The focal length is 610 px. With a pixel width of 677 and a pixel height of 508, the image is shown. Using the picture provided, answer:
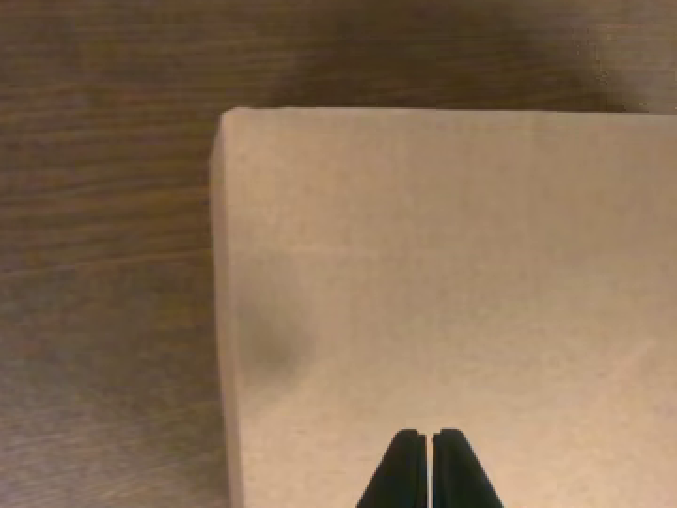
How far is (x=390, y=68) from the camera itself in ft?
0.748

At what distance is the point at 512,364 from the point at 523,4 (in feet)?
0.545

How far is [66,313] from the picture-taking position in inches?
8.56

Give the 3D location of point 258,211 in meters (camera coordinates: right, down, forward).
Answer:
(-0.016, -0.009, 0.128)

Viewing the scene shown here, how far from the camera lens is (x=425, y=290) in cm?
12.9

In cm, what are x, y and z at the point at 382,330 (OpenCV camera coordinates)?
(1.0, 1.6, 12.8)

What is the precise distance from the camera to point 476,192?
131 mm

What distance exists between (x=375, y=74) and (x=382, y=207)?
113 millimetres

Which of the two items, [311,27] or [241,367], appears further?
[311,27]

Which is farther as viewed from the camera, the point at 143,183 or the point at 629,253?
the point at 143,183

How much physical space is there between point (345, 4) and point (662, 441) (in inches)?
7.04

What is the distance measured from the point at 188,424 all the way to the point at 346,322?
0.394 ft

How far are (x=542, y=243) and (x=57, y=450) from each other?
0.578 feet

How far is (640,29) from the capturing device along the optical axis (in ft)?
0.797

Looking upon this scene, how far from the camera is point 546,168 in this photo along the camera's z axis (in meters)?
0.133

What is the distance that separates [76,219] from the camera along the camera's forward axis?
0.216m

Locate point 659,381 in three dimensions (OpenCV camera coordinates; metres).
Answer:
(0.075, 0.030, 0.133)

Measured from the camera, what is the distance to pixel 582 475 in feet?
0.431

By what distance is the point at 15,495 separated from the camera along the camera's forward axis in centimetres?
21.9

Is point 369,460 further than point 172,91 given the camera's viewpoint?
No

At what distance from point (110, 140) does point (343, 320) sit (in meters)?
0.127
